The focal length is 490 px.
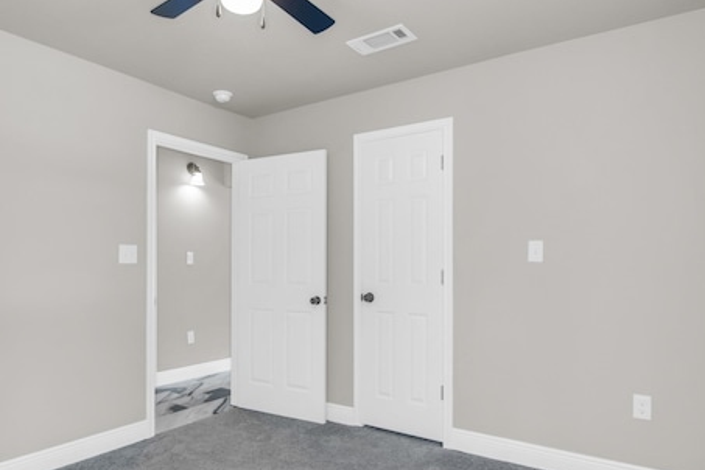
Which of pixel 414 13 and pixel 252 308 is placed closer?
pixel 414 13

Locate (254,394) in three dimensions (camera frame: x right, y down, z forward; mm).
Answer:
(-803, 1302, 3855)

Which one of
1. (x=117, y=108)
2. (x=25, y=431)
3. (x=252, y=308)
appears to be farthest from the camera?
(x=252, y=308)

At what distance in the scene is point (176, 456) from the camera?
289 centimetres

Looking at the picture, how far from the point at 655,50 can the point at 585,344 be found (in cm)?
158

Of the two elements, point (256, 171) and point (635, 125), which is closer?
point (635, 125)

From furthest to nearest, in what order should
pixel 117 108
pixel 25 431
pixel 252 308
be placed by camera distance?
pixel 252 308
pixel 117 108
pixel 25 431

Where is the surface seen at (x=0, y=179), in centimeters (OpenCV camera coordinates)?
(-192, -30, 258)

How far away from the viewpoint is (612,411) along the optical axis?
8.76 ft

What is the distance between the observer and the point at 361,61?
3133mm

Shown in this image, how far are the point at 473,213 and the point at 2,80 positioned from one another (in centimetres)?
282

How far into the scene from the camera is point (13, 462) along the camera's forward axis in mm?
2480

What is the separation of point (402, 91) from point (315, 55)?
750 millimetres

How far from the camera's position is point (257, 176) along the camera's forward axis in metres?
3.98

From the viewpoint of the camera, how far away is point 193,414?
12.2ft

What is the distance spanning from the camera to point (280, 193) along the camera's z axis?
3867 millimetres

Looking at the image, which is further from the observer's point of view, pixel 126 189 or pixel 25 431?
pixel 126 189

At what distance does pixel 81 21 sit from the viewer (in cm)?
255

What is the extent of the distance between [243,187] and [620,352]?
2.90 meters

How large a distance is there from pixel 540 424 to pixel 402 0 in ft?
7.94

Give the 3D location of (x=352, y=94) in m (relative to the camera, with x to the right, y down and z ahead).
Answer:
(-0.01, -1.03, 3.72)

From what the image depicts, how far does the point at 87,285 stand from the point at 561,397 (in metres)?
2.91

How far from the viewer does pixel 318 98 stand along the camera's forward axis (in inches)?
150
